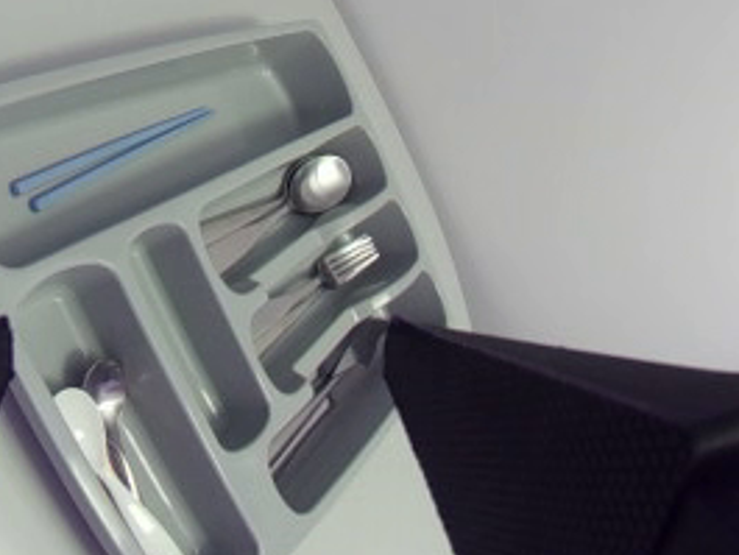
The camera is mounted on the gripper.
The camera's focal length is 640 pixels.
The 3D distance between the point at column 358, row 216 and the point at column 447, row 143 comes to 29.0 cm.
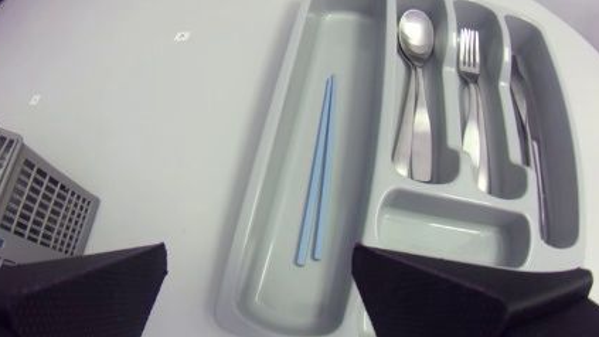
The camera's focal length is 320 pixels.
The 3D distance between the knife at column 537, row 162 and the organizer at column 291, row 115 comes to 24.8 cm.
